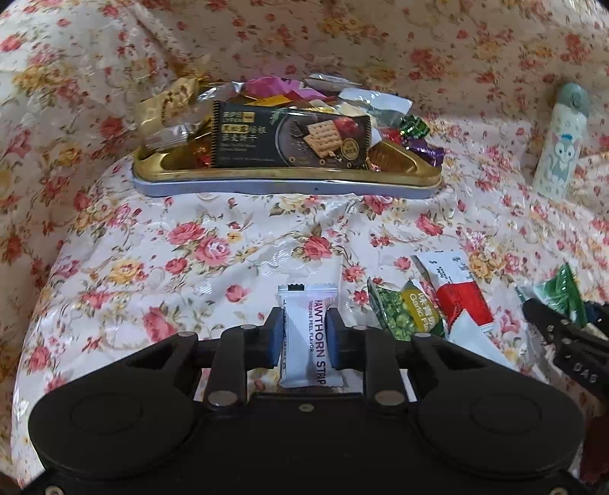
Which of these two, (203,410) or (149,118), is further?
(149,118)

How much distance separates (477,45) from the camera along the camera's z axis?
0.240 m

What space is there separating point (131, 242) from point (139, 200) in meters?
0.047

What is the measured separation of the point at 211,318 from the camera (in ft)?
0.551

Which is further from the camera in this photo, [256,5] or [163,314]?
[256,5]

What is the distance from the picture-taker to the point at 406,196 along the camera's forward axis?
240mm

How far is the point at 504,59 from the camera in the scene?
24.5 cm

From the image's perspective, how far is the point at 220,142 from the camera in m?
0.212

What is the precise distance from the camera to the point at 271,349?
3.96 inches

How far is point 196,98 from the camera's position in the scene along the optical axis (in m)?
0.277

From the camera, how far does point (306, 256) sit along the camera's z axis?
206mm

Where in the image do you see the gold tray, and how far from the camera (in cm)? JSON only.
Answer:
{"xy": [289, 175], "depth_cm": 22.1}

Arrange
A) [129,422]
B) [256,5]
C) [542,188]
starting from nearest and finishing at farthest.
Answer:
1. [129,422]
2. [256,5]
3. [542,188]

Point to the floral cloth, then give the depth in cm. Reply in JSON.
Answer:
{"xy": [236, 244], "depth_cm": 20.6}

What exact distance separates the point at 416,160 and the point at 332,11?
200 millimetres

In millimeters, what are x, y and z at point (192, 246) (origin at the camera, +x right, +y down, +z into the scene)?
(-86, -1, 201)

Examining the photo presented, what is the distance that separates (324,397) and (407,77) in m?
0.391

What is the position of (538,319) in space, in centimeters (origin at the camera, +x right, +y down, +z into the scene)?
(18.5, 5.7, 16.7)

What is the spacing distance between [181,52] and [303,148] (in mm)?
233
